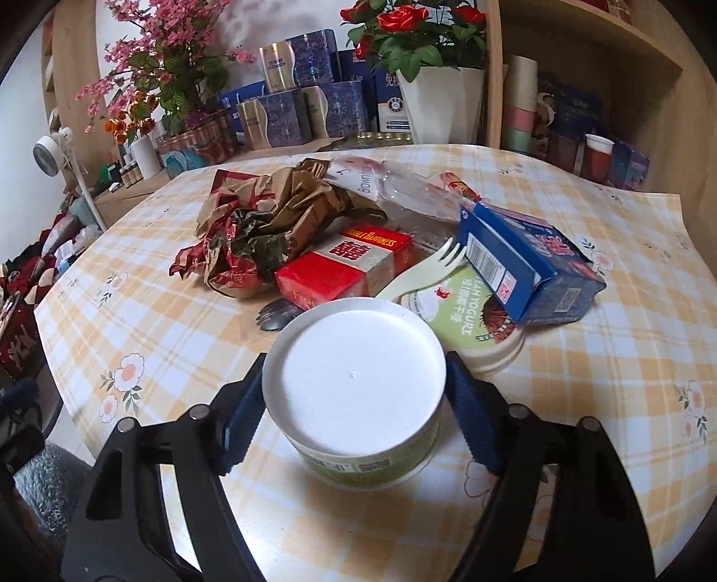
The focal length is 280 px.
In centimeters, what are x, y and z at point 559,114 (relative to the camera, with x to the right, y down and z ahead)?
(49.6, -42.6, 44.3)

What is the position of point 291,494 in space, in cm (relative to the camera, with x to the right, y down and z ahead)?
(-3.4, 10.3, 10.5)

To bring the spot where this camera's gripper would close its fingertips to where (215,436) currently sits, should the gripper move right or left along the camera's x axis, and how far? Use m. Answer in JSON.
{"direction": "left", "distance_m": 0.045}

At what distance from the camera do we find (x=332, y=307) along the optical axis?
12.6cm

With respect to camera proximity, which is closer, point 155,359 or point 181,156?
point 155,359

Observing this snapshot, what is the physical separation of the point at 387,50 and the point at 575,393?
504 mm

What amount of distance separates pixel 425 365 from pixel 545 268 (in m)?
0.083

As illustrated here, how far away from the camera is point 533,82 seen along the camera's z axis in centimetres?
31.3

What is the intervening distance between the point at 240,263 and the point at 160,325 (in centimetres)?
10.9

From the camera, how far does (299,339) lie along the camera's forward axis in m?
0.118

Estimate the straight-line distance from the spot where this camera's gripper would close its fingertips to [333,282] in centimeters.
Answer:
5.9

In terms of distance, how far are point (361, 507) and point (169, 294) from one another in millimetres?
247

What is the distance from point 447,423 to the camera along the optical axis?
0.415 feet

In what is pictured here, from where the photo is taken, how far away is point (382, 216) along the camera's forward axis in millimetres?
235

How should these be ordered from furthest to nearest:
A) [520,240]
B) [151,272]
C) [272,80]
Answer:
[272,80] > [151,272] > [520,240]

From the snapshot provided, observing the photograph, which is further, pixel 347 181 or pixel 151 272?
pixel 151 272

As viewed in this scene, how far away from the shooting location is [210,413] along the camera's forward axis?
7.1 centimetres

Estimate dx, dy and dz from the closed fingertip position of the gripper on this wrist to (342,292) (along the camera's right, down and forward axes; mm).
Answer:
(-11, -33, 34)

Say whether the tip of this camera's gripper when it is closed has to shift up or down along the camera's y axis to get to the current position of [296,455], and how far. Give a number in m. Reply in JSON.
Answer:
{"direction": "down", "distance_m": 0.051}

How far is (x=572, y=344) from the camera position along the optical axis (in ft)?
0.478

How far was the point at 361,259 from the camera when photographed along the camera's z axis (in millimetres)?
184

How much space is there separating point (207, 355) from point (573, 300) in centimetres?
25.1

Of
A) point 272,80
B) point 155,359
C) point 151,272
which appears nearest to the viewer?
point 155,359

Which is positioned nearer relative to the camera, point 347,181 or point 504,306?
point 504,306

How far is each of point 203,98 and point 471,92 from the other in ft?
3.281

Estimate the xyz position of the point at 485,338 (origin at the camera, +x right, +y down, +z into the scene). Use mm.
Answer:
(71, 29, 142)

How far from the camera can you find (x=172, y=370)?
0.162 meters
